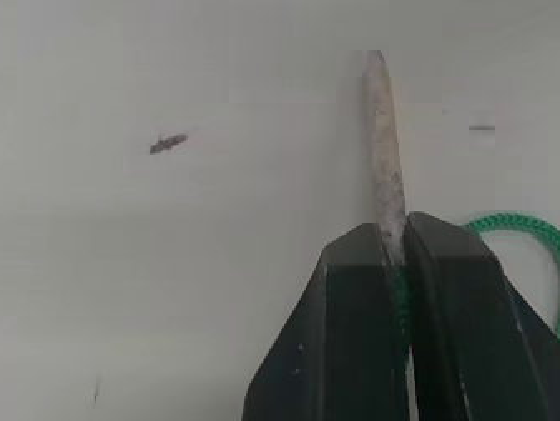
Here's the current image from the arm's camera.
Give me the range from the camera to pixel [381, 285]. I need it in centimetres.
approx. 7.5 centimetres
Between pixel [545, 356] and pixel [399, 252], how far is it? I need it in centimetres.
approx. 3.0 centimetres
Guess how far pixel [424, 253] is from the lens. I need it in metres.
approx. 0.080 metres
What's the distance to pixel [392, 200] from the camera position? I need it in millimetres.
approx. 103 millimetres
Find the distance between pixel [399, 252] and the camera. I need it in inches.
approx. 3.6 inches
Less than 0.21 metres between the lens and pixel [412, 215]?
yes
